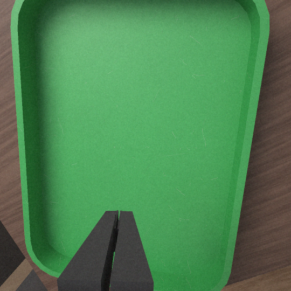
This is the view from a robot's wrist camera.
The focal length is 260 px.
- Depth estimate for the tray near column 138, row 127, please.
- 0.226m.
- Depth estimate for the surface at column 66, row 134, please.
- 0.237m.
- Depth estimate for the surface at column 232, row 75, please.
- 0.206m.
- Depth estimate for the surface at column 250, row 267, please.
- 0.246m.
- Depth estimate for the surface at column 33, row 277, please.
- 0.500m.
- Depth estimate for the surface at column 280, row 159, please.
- 0.219m.
